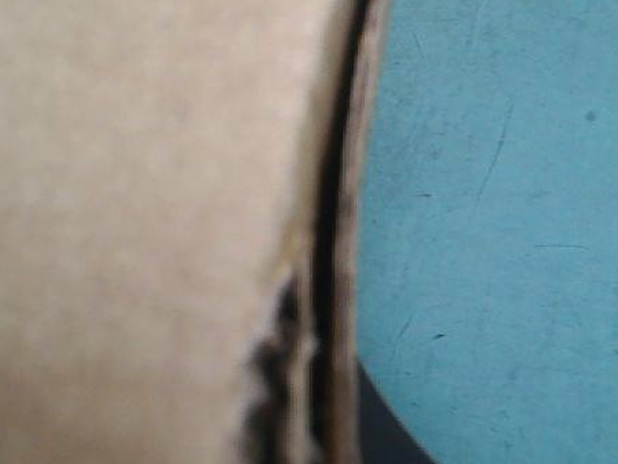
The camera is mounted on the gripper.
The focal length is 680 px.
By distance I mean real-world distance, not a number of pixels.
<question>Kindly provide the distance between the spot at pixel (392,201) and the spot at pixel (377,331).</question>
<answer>~5.2 centimeters</answer>
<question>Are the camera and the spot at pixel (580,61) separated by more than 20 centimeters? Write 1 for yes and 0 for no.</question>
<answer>1</answer>
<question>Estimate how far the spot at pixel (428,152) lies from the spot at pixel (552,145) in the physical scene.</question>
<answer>~4.9 centimeters</answer>
